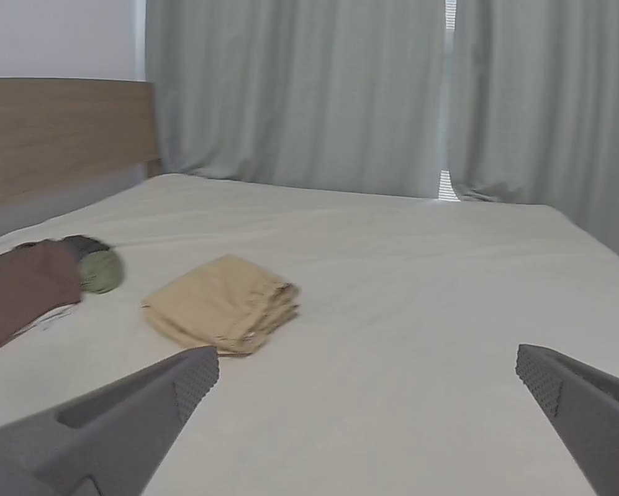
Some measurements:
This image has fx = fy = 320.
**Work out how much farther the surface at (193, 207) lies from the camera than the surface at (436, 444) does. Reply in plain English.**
Around 82.7 centimetres deeper.

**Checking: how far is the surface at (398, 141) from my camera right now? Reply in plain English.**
133.0 centimetres from the camera.

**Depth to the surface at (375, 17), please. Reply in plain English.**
Close to 111.5 centimetres.

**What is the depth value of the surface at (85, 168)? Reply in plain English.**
That's 118.7 centimetres.

